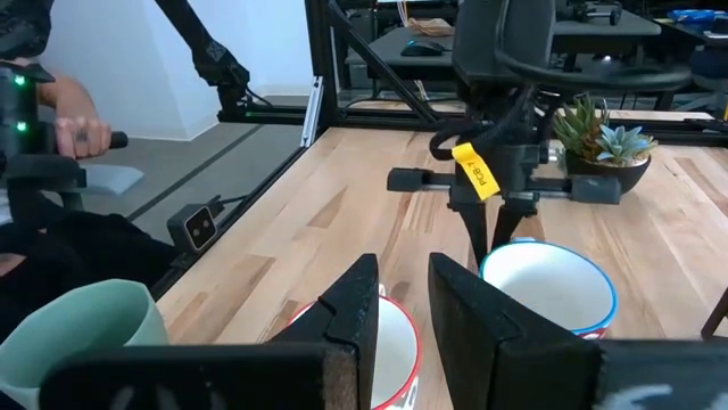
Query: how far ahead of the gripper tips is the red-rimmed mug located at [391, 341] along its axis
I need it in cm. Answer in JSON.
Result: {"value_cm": 8}
